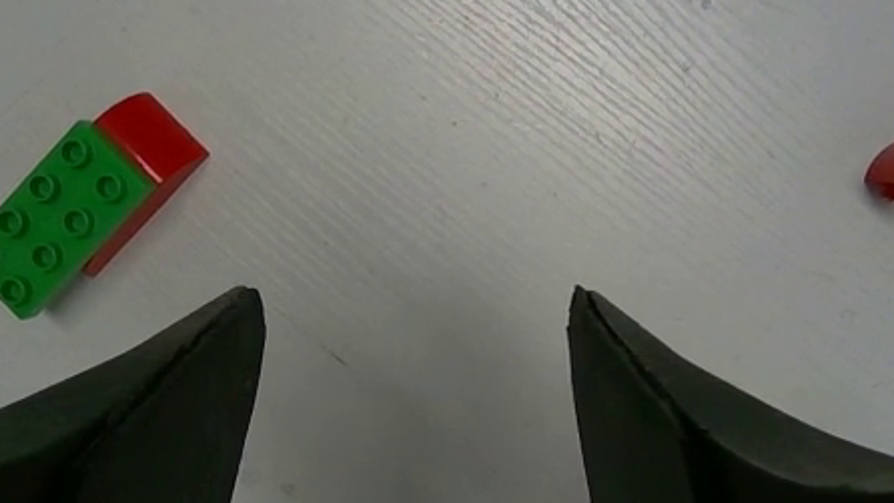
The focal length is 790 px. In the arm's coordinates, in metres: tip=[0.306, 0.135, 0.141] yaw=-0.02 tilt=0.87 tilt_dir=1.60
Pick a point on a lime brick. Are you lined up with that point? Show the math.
Lime brick: pixel (83, 189)
Where the gripper would land, going straight down: (451, 261)
Offset right in the picture ≈ -0.119 m
Offset up in the picture ≈ 0.024 m
Picture right, in the arm's axes = (cos(yaw), sin(yaw)) = (cos(-0.02), sin(-0.02)) = (1.000, -0.020)
Picture up, in the arm's axes = (-sin(yaw), cos(yaw)) = (0.020, 1.000)
Move = offset right × picture right + offset up × picture up = -0.119 × (1.000, -0.020) + 0.024 × (0.020, 1.000) = (-0.119, 0.026) m
New position = tip + move = (0.306, 0.135) + (-0.119, 0.026) = (0.187, 0.161) m
Length of the move = √((-0.119)² + 0.026²) = 0.122 m
Lined up (within 0.02 m)? 0.122 ≥ 0.02, so no
